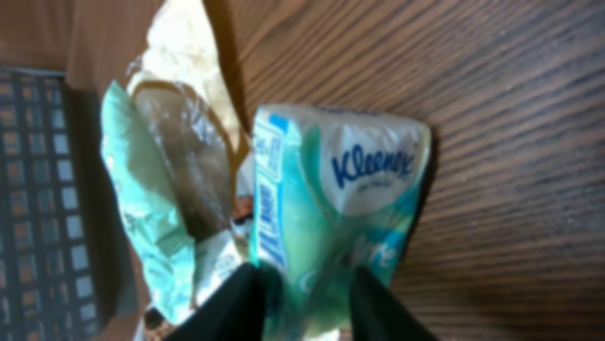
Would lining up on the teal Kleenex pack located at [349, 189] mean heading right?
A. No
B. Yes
B. Yes

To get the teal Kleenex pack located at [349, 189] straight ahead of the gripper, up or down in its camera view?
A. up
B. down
A. up

